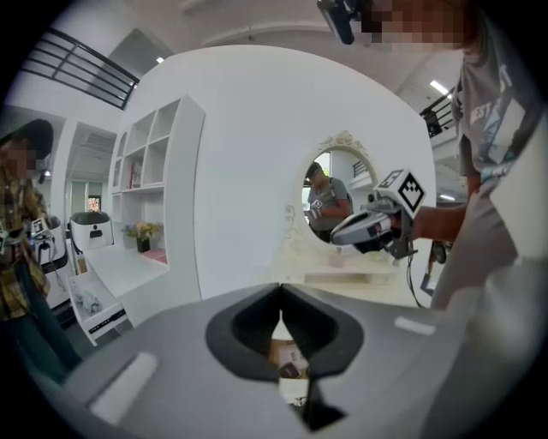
Query: Find the distance between the surface at 294,124 and the surface at 392,233.
[1] 468 centimeters
[2] 259 centimeters
[3] 80 centimeters
[4] 144 centimeters
Result: [3]
Query: Estimate how far the surface at 238,159 lies from the surface at 285,241 in the physical scene.
[1] 59 centimeters
[2] 99 centimeters
Result: [1]
Query: How far away does the surface at 285,241 sit from the point where this was shot?
[1] 72 centimeters
[2] 9 centimeters
[3] 18 centimeters
[4] 36 centimeters
Result: [1]
